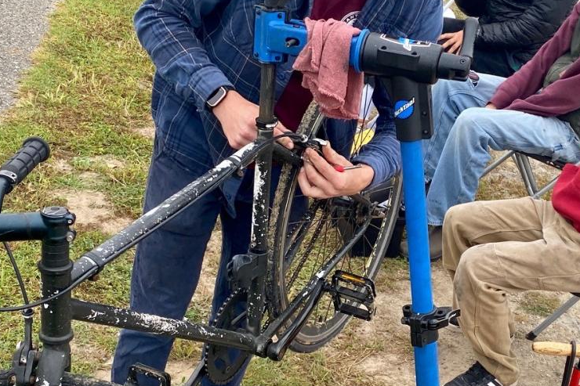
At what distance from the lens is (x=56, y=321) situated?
165 cm

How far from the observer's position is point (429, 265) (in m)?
1.89

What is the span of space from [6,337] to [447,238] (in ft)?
6.68

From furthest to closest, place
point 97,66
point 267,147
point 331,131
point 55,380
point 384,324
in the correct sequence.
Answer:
point 97,66 > point 384,324 > point 331,131 > point 267,147 > point 55,380

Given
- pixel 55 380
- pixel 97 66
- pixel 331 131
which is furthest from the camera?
pixel 97 66

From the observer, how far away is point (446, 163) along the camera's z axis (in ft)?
14.8

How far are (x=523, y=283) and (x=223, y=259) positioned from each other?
1.49m

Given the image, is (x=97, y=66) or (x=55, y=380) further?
(x=97, y=66)

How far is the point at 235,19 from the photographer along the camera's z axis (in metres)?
2.21

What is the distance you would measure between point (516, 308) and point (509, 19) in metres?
1.85

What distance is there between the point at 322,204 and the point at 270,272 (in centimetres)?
48

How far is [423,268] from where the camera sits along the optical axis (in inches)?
76.3

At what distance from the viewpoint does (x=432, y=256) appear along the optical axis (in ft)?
15.2

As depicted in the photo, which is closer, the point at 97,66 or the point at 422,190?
the point at 422,190

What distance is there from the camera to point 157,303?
8.20 ft

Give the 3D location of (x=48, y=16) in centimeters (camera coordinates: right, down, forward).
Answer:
(-188, -138, 663)

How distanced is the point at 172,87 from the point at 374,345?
203cm

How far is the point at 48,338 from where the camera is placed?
1.67 metres

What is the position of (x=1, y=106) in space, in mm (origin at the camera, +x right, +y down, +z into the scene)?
(-1749, -520, 5167)

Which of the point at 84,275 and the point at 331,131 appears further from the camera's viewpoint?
the point at 331,131

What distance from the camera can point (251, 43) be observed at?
2214mm

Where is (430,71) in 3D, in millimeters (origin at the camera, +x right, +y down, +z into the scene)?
(290, -249, 1700)

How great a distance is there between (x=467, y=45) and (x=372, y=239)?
3.68 ft
